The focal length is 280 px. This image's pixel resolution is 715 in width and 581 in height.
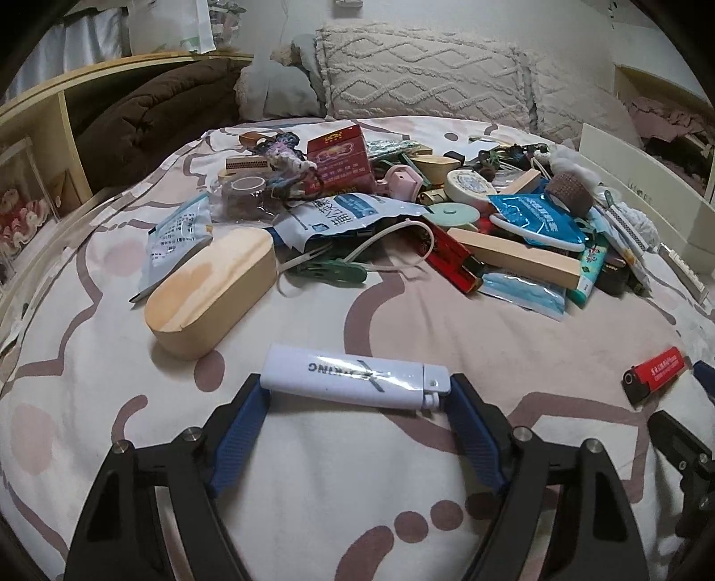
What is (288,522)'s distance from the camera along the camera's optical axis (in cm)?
6.7

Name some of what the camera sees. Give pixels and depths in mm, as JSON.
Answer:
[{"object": "oval wooden box", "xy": [209, 292], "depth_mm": 113}, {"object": "patterned bedspread", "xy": [358, 501], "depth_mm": 74}, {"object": "wooden block", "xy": [514, 257], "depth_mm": 144}, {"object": "white lighter", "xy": [355, 377], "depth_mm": 100}, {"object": "red box", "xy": [341, 158], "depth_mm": 204}]

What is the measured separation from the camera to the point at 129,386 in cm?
9.3

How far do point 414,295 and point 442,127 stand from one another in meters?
0.430

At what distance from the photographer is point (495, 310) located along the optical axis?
13.8 cm

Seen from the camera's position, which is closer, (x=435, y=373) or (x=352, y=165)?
(x=435, y=373)

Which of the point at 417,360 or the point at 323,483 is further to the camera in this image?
the point at 417,360

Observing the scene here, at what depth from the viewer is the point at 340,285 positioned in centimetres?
14.8

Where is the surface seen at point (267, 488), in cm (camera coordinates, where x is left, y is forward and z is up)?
(3.0, 7.5, -6.2)

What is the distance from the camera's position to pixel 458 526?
0.213 ft

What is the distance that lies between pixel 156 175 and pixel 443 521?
0.438 metres

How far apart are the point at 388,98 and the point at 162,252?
28.78 inches

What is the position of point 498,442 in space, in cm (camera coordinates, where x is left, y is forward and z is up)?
(-4.3, 6.7, -4.1)

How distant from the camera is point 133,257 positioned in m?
0.162

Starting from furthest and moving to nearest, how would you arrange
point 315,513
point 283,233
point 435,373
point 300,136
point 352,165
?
point 300,136
point 352,165
point 283,233
point 435,373
point 315,513

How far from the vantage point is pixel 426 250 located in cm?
17.0

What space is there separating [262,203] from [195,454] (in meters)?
0.179

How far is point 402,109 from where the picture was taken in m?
0.614
